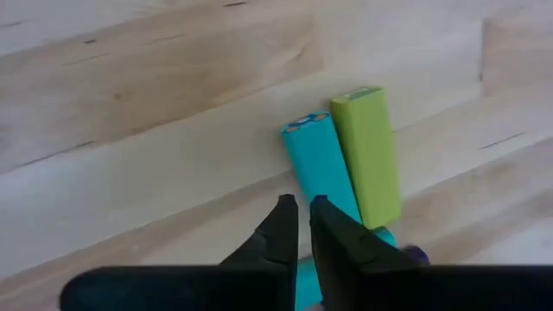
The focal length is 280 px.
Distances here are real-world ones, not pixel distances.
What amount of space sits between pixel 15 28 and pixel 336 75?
0.133 m

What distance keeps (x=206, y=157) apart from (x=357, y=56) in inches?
3.55

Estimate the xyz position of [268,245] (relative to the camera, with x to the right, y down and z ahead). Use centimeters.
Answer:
(-0.3, 2.1, 6.6)

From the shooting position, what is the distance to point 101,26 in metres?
0.110

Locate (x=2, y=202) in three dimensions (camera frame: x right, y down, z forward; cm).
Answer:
(-12.2, 2.0, 12.2)

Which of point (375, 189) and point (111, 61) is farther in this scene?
point (375, 189)

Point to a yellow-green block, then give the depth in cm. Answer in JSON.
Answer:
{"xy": [367, 155], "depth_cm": 14.4}

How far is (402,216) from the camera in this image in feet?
0.595

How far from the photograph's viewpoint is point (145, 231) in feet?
0.468

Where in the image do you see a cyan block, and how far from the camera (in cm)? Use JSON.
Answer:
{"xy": [315, 160], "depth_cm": 13.6}

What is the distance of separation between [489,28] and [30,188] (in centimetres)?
24.3

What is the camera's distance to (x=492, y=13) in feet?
0.490

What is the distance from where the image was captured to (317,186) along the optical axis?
141mm

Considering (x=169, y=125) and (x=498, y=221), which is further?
(x=498, y=221)

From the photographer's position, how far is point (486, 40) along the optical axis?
154 mm

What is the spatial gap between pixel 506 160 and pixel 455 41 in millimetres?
96

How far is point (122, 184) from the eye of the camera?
132mm

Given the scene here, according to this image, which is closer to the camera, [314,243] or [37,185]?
[314,243]

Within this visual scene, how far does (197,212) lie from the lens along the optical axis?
146 mm
